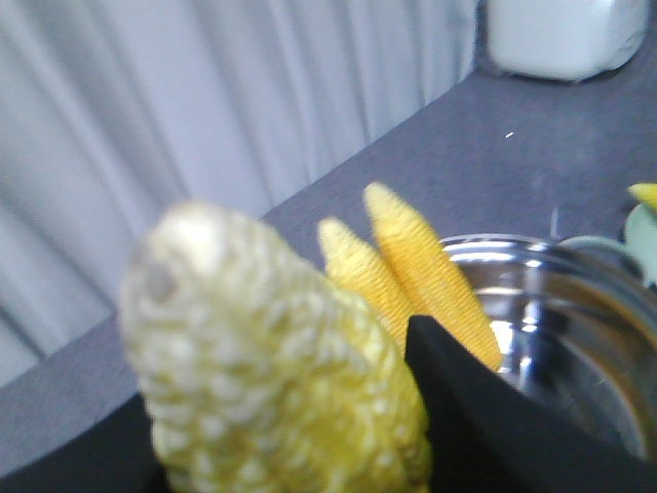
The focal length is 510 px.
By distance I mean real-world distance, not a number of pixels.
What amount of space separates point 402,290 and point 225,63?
1.248 ft

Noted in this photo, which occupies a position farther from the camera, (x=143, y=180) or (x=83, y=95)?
(x=143, y=180)

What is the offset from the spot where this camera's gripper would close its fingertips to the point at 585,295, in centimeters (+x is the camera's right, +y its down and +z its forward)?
(19.6, 2.1, 25.4)

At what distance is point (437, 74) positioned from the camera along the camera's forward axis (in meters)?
0.856

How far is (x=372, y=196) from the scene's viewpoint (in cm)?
36.8

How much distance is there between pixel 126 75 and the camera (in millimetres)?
543

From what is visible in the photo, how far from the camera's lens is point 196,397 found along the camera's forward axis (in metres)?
0.068

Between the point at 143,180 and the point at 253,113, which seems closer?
the point at 143,180

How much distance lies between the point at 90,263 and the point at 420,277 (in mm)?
415

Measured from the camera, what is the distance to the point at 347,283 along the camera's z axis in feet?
1.130

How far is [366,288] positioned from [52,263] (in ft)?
1.287

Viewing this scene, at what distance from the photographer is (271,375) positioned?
0.071 metres

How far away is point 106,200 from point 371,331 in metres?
0.549

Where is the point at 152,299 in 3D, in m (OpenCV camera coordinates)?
(-0.023, 0.011, 0.073)

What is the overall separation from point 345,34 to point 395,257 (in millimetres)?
433

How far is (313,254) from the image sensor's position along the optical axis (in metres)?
0.652

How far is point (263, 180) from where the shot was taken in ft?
2.355

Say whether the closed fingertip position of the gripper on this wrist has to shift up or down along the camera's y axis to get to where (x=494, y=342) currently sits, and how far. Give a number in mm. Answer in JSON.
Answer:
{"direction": "down", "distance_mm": 61}

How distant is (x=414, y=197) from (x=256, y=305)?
0.635 meters

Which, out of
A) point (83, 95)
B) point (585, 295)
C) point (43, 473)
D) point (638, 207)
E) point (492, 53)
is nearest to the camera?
point (43, 473)

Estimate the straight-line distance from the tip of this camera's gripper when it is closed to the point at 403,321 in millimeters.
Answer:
248

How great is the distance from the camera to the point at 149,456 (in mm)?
67

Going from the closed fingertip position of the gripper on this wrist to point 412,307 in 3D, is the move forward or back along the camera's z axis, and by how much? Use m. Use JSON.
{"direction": "forward", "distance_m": 0.247}

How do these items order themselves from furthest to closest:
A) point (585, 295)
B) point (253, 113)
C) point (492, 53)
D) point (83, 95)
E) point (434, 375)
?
point (492, 53) > point (253, 113) > point (83, 95) > point (585, 295) > point (434, 375)

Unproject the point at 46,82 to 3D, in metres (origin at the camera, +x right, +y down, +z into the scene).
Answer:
(-0.254, -0.134, 0.485)

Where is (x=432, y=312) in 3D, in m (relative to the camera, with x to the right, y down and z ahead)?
(0.086, 0.065, 0.375)
